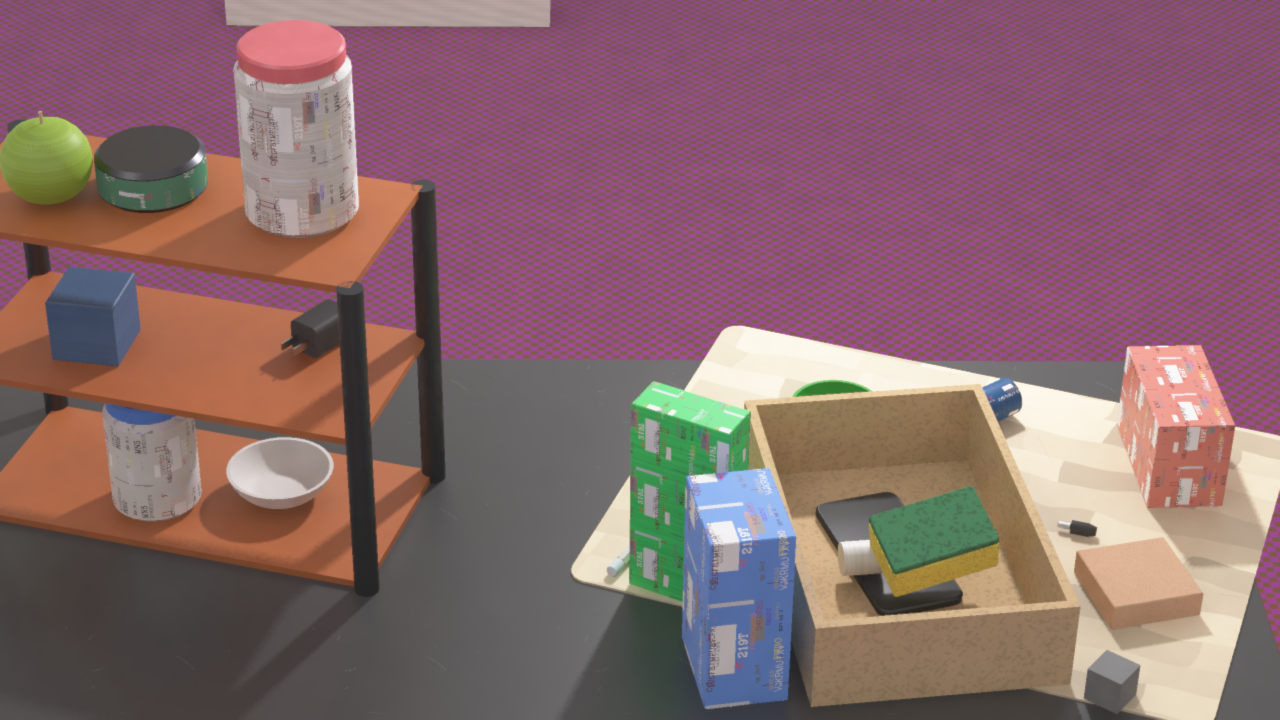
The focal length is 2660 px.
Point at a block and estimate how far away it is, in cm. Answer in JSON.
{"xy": [93, 316], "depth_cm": 208.3}
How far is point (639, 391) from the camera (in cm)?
234.2
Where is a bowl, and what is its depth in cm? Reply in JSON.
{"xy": [280, 472], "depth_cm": 221.6}
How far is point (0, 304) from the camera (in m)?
4.010
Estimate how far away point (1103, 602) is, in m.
2.075
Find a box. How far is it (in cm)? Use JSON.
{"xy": [662, 469], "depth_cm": 203.1}
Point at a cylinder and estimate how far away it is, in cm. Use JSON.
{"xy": [857, 558], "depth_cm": 208.6}
